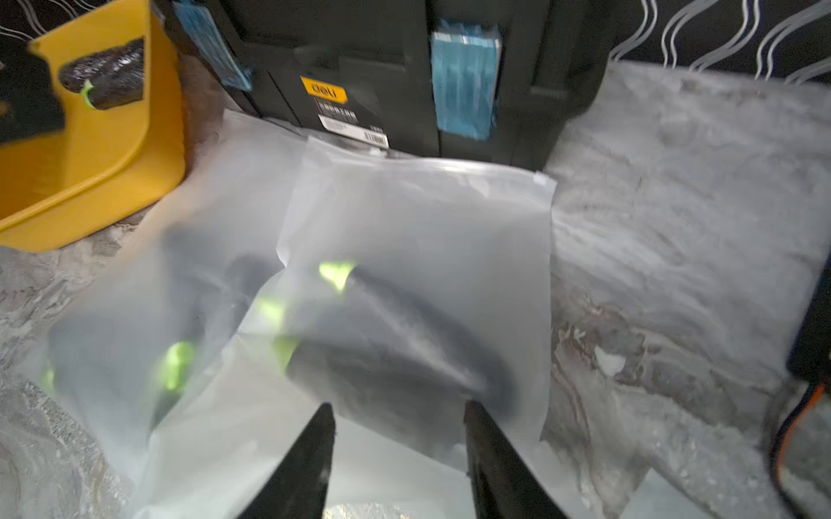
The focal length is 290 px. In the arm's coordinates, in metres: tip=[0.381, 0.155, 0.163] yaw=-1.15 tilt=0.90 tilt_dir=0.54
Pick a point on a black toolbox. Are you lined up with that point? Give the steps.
Black toolbox: at (318, 49)
Spot straight below the gripper: (433, 407)
Error right in the image ≈ -0.080 m
Error up in the image ≈ 0.255 m
Image right, in the arm's axes = (cos(yaw), sin(yaw)) = (cos(-1.15), sin(-1.15)) = (0.408, -0.913)
Image up, in the arm's axes = (-sin(yaw), cos(yaw)) = (0.913, 0.408)
Move = error right × image right + error up × image up = -0.080 × (0.408, -0.913) + 0.255 × (0.913, 0.408) = (0.200, 0.177) m
New position = tip + move = (0.381, 0.155) + (0.200, 0.177) = (0.581, 0.332) m
Length of the move = √(0.200² + 0.177²) = 0.267 m
Lined up (within 0.02 m)? 0.267 ≥ 0.02, so no
